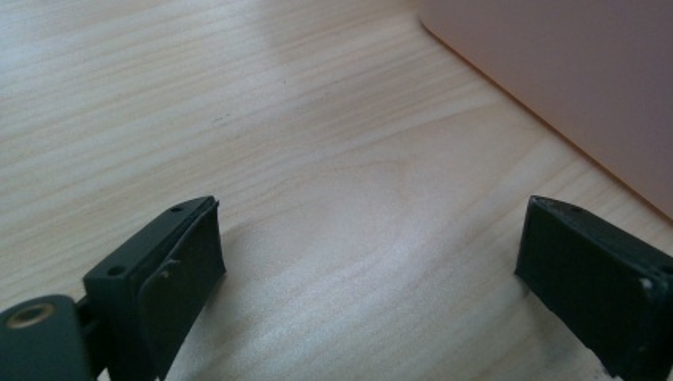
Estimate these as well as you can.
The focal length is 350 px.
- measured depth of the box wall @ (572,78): 10.3 cm
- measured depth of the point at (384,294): 9.7 cm
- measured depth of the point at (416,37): 14.6 cm
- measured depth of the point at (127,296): 5.6 cm
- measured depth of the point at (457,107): 12.9 cm
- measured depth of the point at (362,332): 9.2 cm
